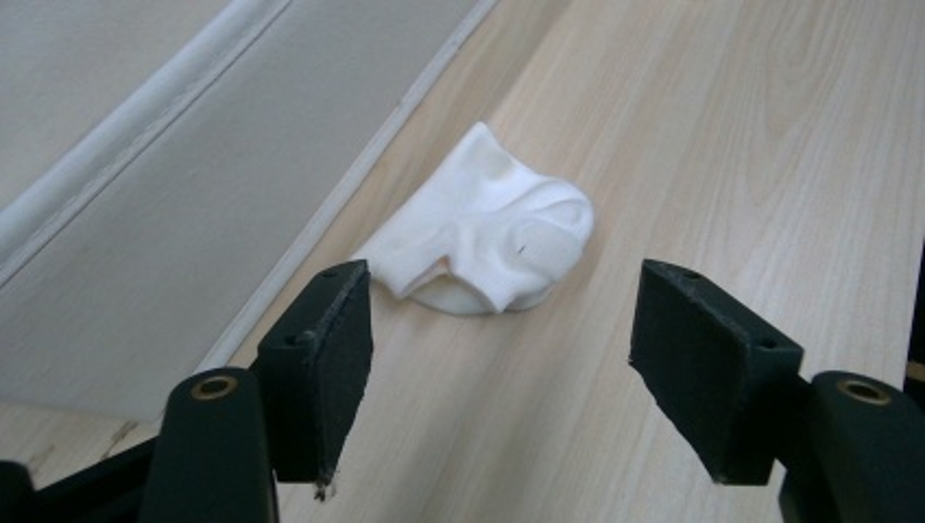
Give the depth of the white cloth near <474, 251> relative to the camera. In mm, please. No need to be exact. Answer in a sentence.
The z-distance from the camera to the white cloth near <474, 251> is 191 millimeters.
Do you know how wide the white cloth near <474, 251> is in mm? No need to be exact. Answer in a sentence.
The physical width of the white cloth near <474, 251> comes out to 71 millimeters.
